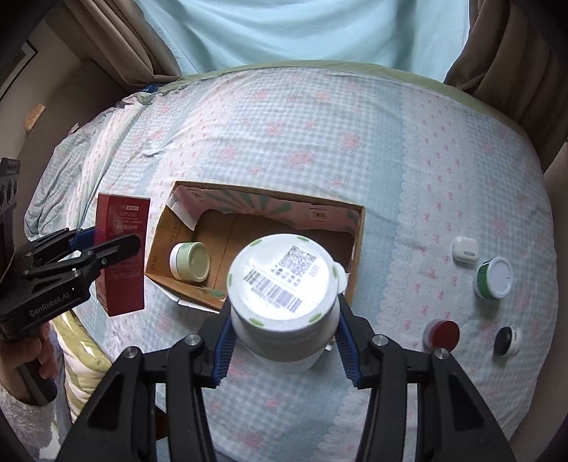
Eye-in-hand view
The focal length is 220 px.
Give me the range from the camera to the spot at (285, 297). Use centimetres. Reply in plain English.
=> The spot at (285, 297) lies at roughly 8.0 centimetres from the camera.
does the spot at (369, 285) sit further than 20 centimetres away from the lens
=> Yep.
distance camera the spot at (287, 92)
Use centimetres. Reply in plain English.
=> The z-distance from the camera to the spot at (287, 92) is 47.0 centimetres.
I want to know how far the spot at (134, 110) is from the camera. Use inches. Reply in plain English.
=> Seen from the camera, the spot at (134, 110) lies at a depth of 24.9 inches.
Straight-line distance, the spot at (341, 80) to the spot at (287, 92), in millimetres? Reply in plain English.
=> The actual distance between the spot at (341, 80) and the spot at (287, 92) is close to 150 millimetres.
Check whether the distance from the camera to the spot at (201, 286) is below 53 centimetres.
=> Yep.
